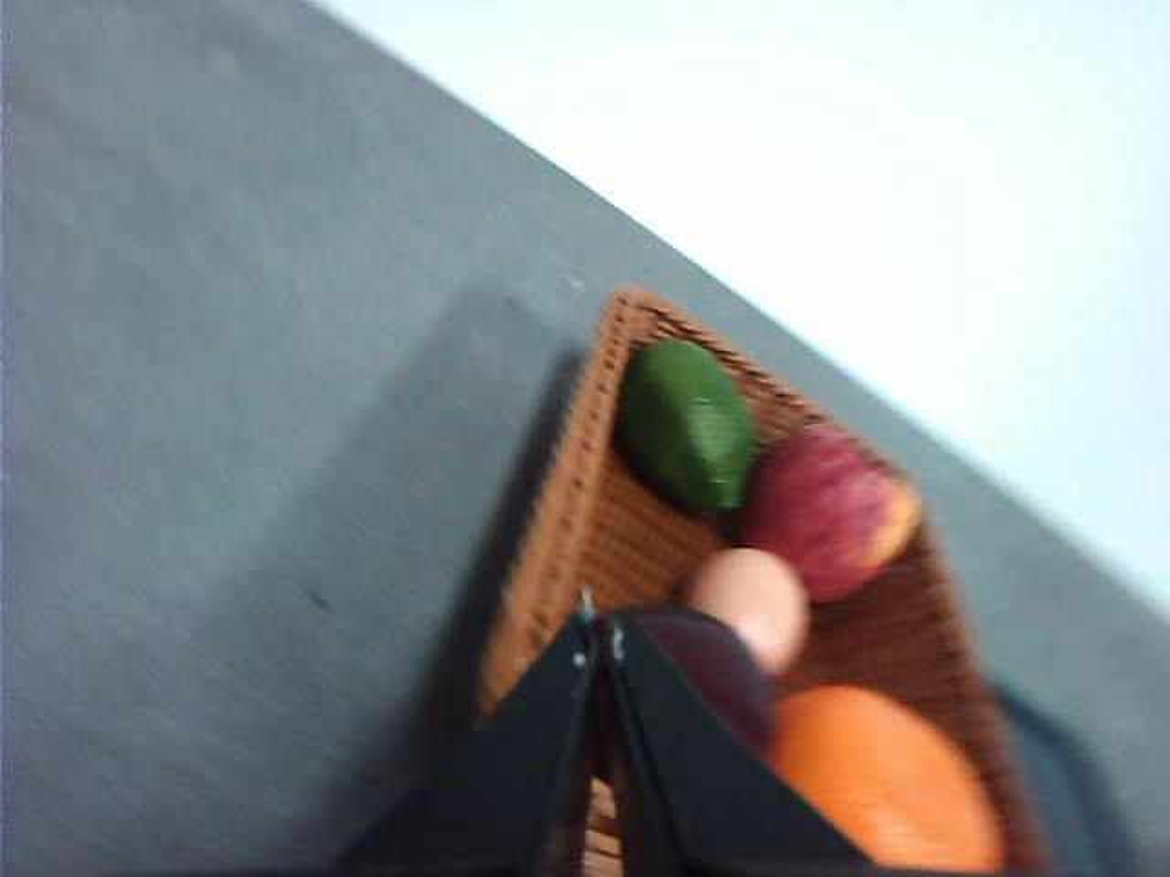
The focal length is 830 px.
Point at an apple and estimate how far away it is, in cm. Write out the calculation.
Location: (827, 514)
Opposite edges: (761, 462), (887, 565)
Span in the image = sqrt((887 - 761)^2 + (565 - 462)^2) = 163 px
True span: about 7.0 cm
Depth = focal length * true span / span in the image = 830 * 7.0 / 163 = 35.6 cm
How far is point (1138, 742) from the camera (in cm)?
54.1
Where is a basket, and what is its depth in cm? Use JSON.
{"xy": [551, 550], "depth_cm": 22.2}
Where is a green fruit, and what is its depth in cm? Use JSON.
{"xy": [686, 426], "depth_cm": 35.8}
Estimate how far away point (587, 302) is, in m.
0.53
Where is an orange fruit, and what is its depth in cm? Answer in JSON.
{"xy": [882, 777], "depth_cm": 23.0}
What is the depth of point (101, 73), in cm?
38.5
